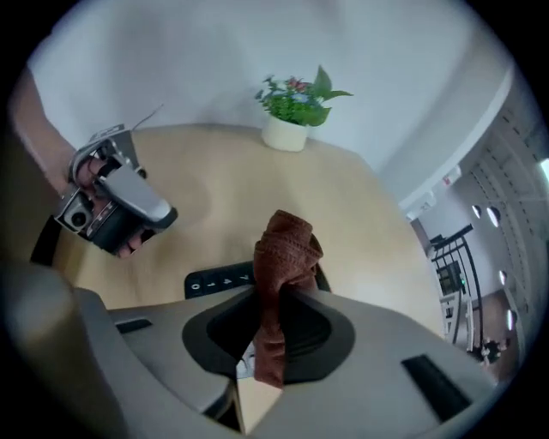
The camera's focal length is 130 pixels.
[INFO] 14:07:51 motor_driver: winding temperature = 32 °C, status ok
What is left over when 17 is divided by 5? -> The remainder is 2.
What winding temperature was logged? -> 32 °C
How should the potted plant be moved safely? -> Hold it by the pot and keep it upright, without pulling on the leaves.
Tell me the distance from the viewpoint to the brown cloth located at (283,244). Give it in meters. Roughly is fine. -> 0.10
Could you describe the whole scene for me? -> A gripper is holding a bunched brown cloth above a light wooden table, with a dark object marked with digits partly hidden beneath it. A potted plant in a white pot stands at the back of the table by a pale wall, and a hand holding a grey and black device appears on the left. On the right, the view opens onto a room with a dark railing and bright lights.
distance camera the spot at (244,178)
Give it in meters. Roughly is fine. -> 0.24
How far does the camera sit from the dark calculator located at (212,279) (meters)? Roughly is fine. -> 0.12
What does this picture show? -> It shows a wide-angle view of a gripper holding some brown fabric over a wooden table, with a plant behind it and someone's hand holding a device at the left.
